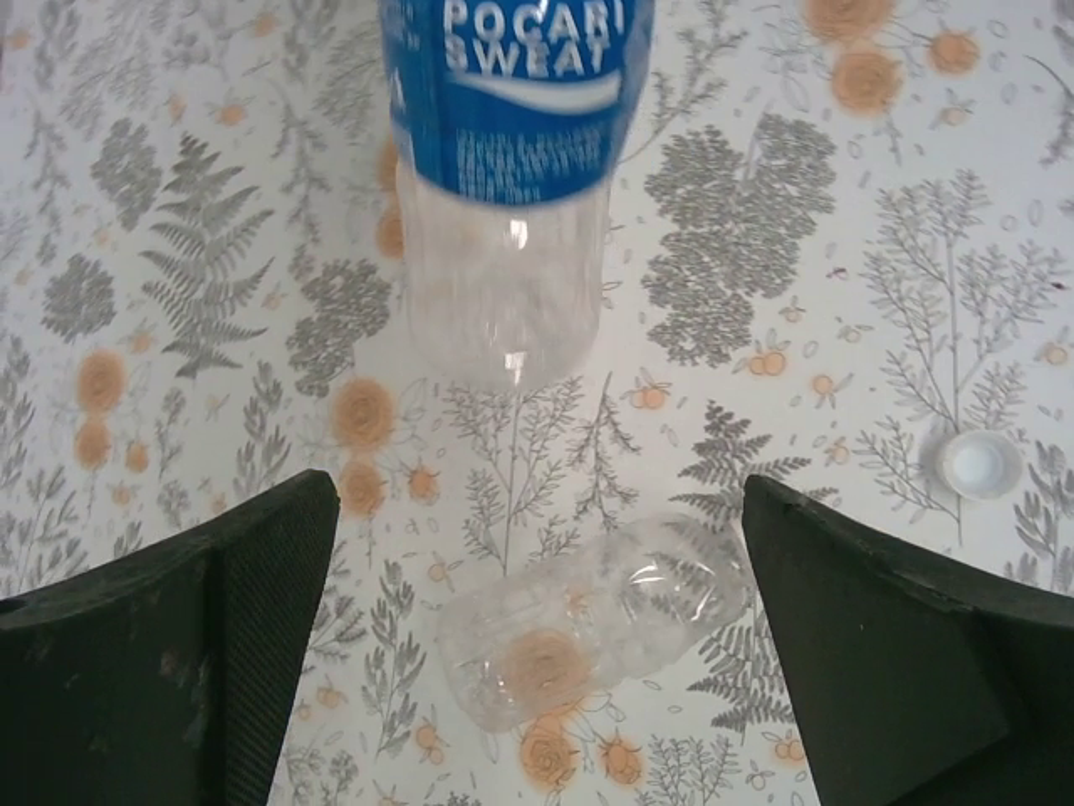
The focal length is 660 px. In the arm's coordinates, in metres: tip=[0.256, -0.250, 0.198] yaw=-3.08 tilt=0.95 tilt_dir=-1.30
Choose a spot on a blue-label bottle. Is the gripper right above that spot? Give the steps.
Blue-label bottle: at (505, 168)
Spot straight below the gripper: (646, 459)
Error right in the image ≈ -0.007 m
Error up in the image ≈ 0.073 m
Image right, in the arm's axes = (cos(yaw), sin(yaw)) = (cos(-3.08), sin(-3.08)) = (-0.998, -0.062)
Image up, in the arm's axes = (-sin(yaw), cos(yaw)) = (0.062, -0.998)
Move = error right * image right + error up * image up = -0.007 * (-0.998, -0.062) + 0.073 * (0.062, -0.998) = (0.012, -0.072) m
New position = tip + move = (0.256, -0.250) + (0.012, -0.072) = (0.268, -0.322) m
Length of the move = sqrt(0.012^2 + (-0.072)^2) = 0.073 m
Lined up (within 0.02 m)? 0.073 >= 0.02, so no
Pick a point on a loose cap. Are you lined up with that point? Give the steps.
Loose cap: at (977, 465)
Spot straight below the gripper: (646, 459)
Error right in the image ≈ 0.146 m
Error up in the image ≈ -0.001 m
Image right, in the arm's axes = (cos(yaw), sin(yaw)) = (cos(-3.08), sin(-3.08)) = (-0.998, -0.062)
Image up, in the arm's axes = (-sin(yaw), cos(yaw)) = (0.062, -0.998)
Move = error right * image right + error up * image up = 0.146 * (-0.998, -0.062) + (-0.001) * (0.062, -0.998) = (-0.146, -0.008) m
New position = tip + move = (0.256, -0.250) + (-0.146, -0.008) = (0.110, -0.258) m
Length of the move = sqrt((-0.146)^2 + (-0.008)^2) = 0.146 m
Lined up (within 0.02 m)? 0.146 >= 0.02, so no
